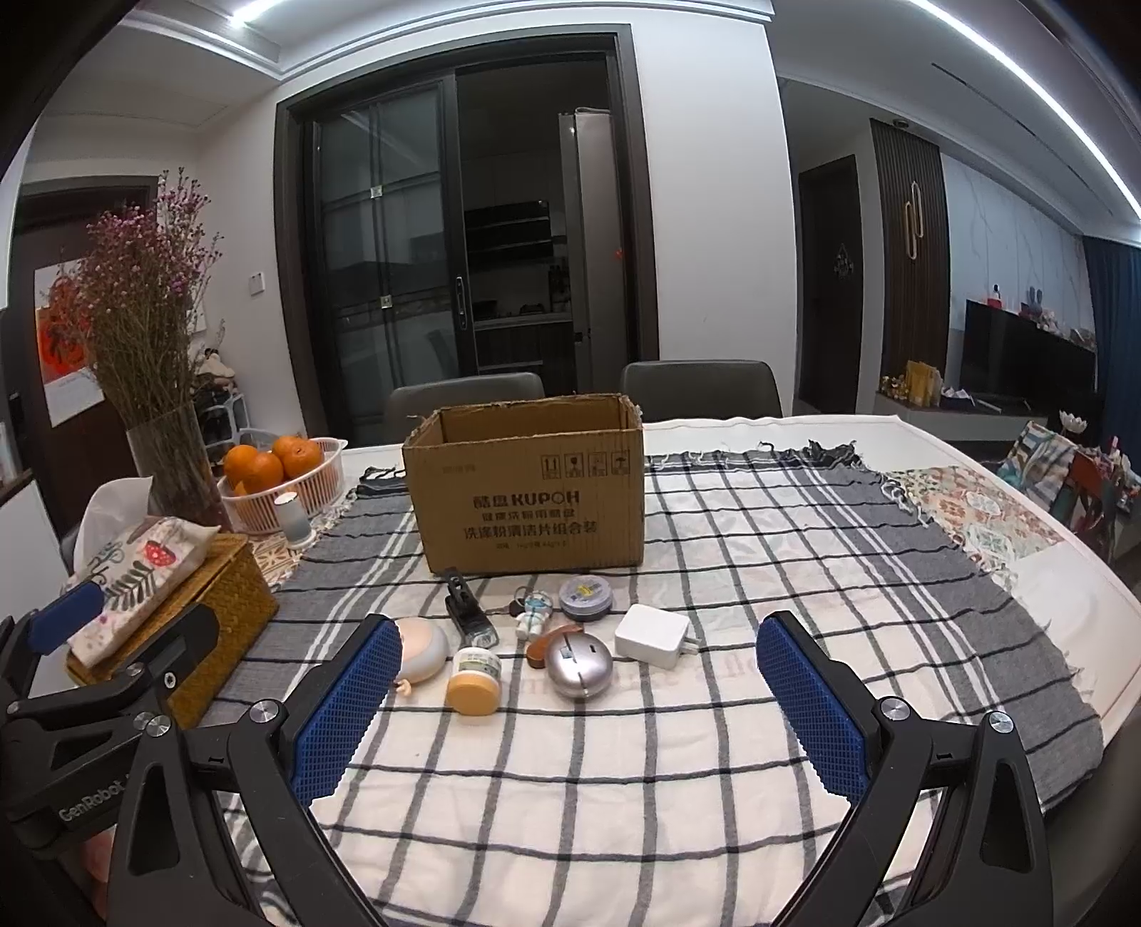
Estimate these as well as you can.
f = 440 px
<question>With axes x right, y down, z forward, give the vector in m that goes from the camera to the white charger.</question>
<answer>(0.060, 0.116, 0.338)</answer>
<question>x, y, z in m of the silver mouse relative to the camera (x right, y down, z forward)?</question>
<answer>(0.002, 0.128, 0.309)</answer>
